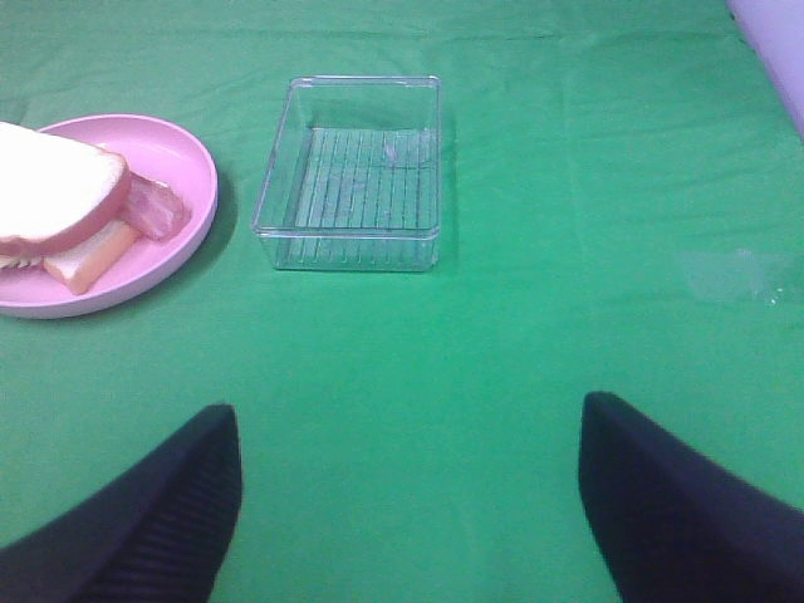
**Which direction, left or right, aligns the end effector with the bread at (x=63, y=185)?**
The answer is left.

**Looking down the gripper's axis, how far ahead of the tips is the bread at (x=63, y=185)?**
Around 0.343 metres to go.

